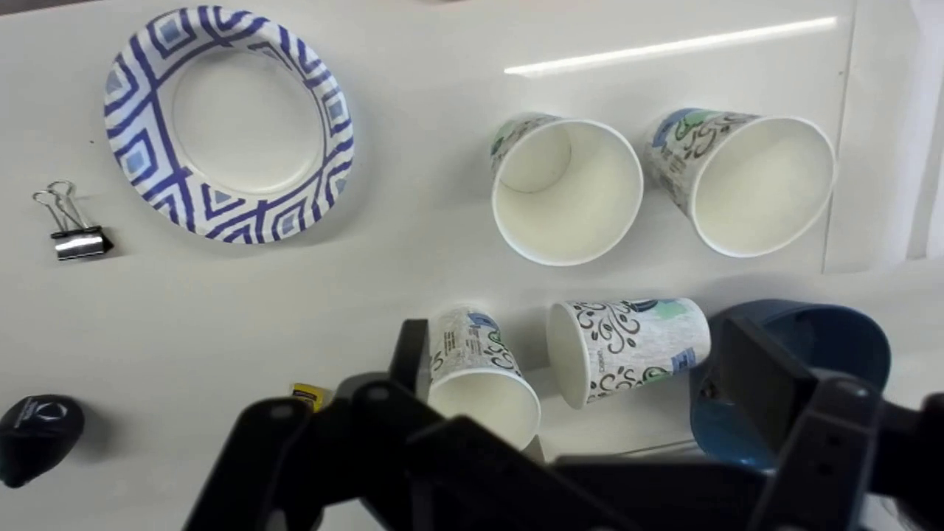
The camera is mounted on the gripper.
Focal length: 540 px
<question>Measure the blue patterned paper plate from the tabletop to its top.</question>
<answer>about 3.8 cm</answer>
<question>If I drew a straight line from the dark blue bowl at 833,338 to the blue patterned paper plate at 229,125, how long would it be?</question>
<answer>about 53.6 cm</answer>
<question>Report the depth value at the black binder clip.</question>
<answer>about 39.3 cm</answer>
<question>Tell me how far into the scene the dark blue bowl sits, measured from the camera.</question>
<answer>about 49.1 cm</answer>
